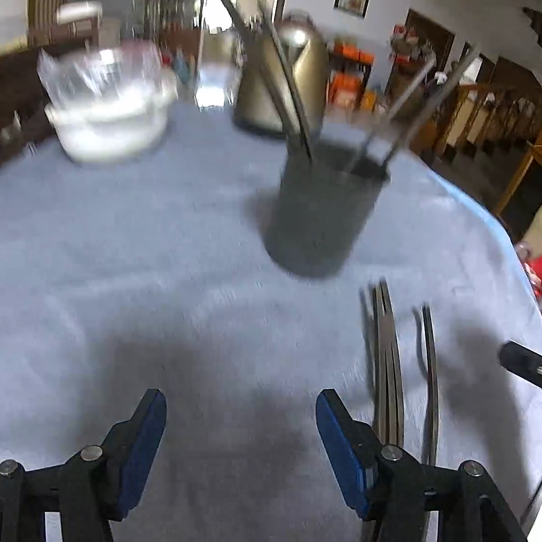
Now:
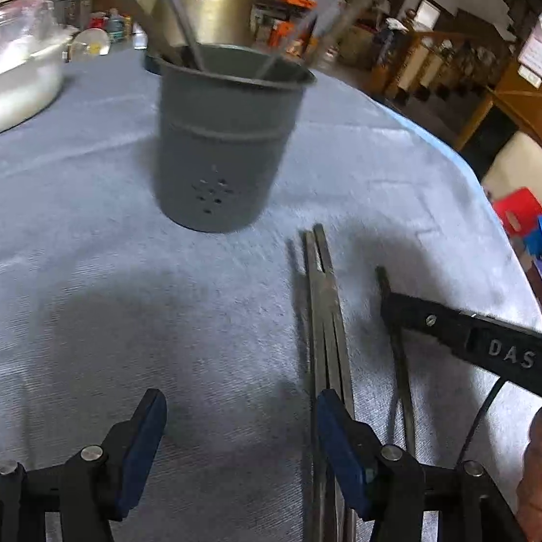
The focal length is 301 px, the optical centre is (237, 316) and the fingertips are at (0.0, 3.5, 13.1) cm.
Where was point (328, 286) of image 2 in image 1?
[389, 329]
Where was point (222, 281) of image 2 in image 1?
[314, 317]
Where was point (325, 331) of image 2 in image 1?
[387, 365]
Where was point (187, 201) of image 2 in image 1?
[294, 253]
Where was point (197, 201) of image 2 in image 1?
[301, 254]
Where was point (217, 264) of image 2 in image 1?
[311, 303]
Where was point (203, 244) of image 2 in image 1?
[302, 287]
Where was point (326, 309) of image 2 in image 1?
[388, 347]
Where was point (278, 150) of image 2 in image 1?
[362, 224]
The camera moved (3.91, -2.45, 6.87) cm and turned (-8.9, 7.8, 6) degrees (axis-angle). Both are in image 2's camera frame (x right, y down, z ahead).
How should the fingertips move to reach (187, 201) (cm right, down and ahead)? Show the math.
Match in image 1: (294, 253)
Lens distortion: too large to triangulate
Estimated depth ≈ 17.9 cm
Right of the camera ≈ -3.2 cm
Down from the camera ≈ -7.3 cm
From the fingertips = (right, down, depth) − fingertips = (-3.2, -7.3, 17.9) − (0.0, 3.5, 13.1) = (-3.2, -10.8, 4.8) cm
Is that point where the fingertips would close? no
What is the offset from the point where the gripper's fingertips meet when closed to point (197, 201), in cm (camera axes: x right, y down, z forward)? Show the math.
Match in image 1: (301, 254)
Lens distortion: too large to triangulate
Estimated depth ≈ 17.8 cm
Right of the camera ≈ -2.6 cm
Down from the camera ≈ -7.3 cm
From the fingertips = (right, down, depth) − fingertips = (-2.6, -7.3, 17.8) − (0.0, 3.5, 13.1) = (-2.6, -10.8, 4.7) cm
Is that point where the fingertips would close? no
